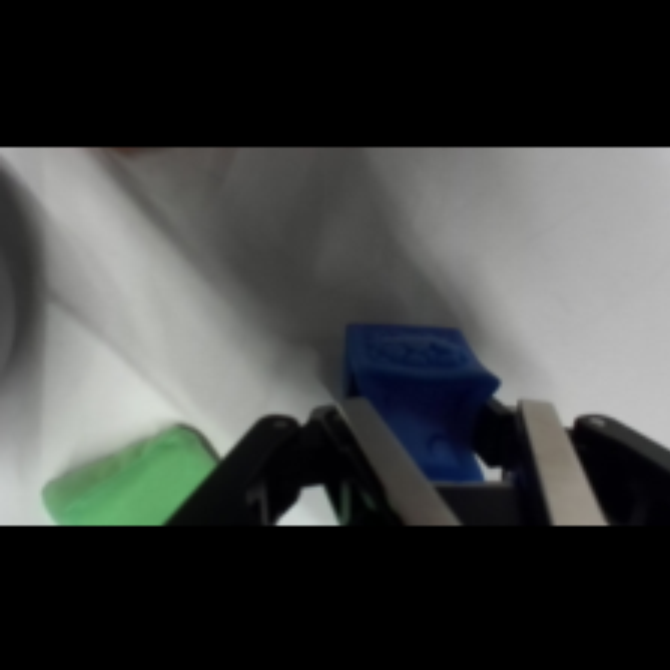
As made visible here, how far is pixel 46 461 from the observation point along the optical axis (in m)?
0.21

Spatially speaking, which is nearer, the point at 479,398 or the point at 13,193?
the point at 479,398

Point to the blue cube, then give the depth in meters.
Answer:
(419, 395), 0.133 meters

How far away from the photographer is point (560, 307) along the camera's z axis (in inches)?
7.35

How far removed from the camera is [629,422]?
210mm

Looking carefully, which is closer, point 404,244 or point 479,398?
point 479,398

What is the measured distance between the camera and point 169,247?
0.17 metres

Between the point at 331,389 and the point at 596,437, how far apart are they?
12.1cm

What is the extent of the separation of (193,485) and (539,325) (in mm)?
197

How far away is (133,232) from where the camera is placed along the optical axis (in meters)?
0.17

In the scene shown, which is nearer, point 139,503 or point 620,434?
point 620,434

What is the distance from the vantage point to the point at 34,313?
0.18m

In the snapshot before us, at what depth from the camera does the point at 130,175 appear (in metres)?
0.16

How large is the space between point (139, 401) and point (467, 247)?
0.614ft

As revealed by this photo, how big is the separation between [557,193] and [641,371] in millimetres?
113

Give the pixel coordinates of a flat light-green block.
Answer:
[127,485]

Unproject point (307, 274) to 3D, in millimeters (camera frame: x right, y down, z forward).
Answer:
(-13, -29, 177)

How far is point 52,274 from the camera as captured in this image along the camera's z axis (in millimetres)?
174

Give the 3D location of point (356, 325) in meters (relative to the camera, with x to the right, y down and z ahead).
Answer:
(0.010, -0.004, 0.176)
